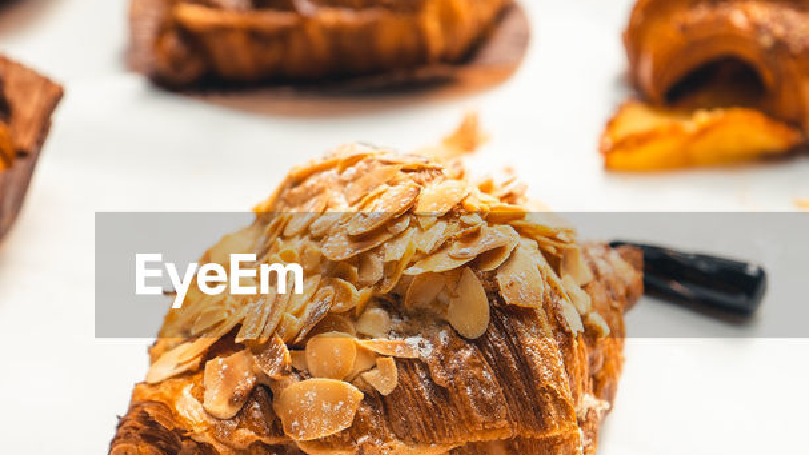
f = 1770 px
### Judging by depth only, is the brown paper liner at <425, 76> nearer to the viewer than the spot at pixel <349, 279>?
(A) Yes
(B) No
(B) No

### The spot at pixel <20, 294> — depth?
(A) 38.5 inches
(B) 9.1 inches
(C) 18.7 inches
(D) 4.4 inches
(C) 18.7 inches

### Need depth of the spot at pixel <67, 404> from the camera.
(A) 17.2 inches
(B) 38.9 inches
(C) 58.4 inches
(D) 25.8 inches
(A) 17.2 inches

### What is the distance between the brown paper liner at <425, 76> and the spot at pixel <349, 279>, measured point to point?
(A) 6.8 inches
(B) 10.1 inches
(A) 6.8 inches

### At what distance from the camera does the spot at pixel <195, 416> appear?
(A) 7.1 inches
(B) 15.4 inches
(B) 15.4 inches

### how far is it the spot at pixel <195, 416> to the spot at pixel <20, 294>
(A) 4.1 inches
(B) 2.5 inches
(A) 4.1 inches

